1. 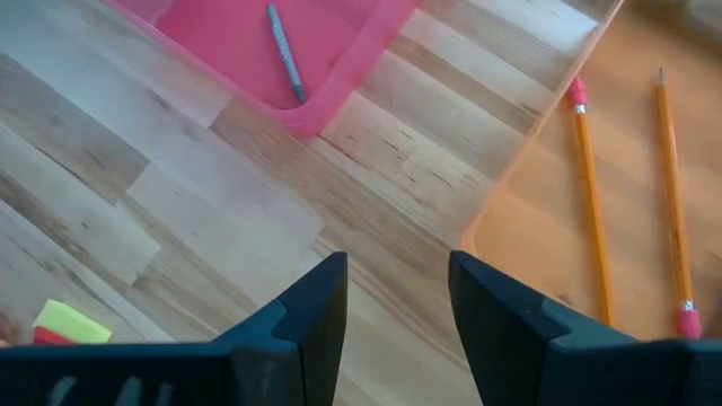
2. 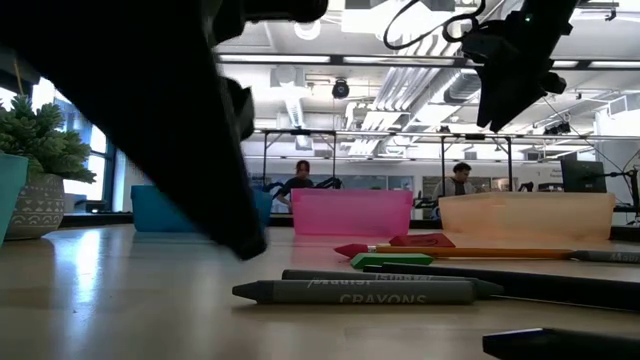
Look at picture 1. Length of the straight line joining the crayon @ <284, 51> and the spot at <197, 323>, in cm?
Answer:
They're about 21.0 cm apart.
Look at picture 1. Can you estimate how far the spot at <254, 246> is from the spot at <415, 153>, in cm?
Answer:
Around 13.5 cm.
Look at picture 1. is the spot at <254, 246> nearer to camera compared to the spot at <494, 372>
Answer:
Nope
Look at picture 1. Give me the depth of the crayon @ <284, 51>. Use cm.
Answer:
28.3 cm, roughly.
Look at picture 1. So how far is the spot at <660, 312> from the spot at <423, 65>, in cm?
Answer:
The distance is about 24.7 cm.
